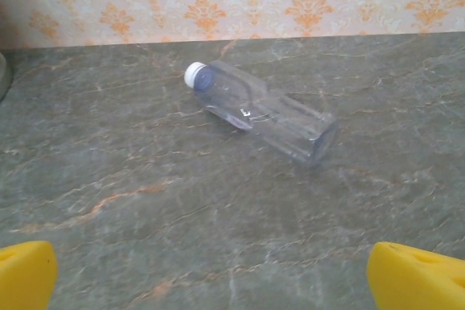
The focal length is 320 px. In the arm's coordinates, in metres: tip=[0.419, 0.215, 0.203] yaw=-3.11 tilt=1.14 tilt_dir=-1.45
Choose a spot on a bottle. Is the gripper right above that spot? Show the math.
Bottle: at (302, 132)
Where the gripper would land: below the image
Offset right in the image ≈ 0.056 m
Offset up in the image ≈ 0.152 m
Image right, in the arm's axes = (cos(yaw), sin(yaw)) = (cos(-3.11), sin(-3.11)) = (-1.000, -0.032)
Image up, in the arm's axes = (-sin(yaw), cos(yaw)) = (0.032, -1.000)
Move = offset right × image right + offset up × image up = 0.056 × (-1.000, -0.032) + 0.152 × (0.032, -1.000) = (-0.051, -0.154) m
Target = tip + move = (0.419, 0.215) + (-0.051, -0.154) = (0.368, 0.061) m
Length of the move = √((-0.051)² + (-0.154)²) = 0.162 m
Lined up (within 0.02 m)? 0.162 ≥ 0.02, so no
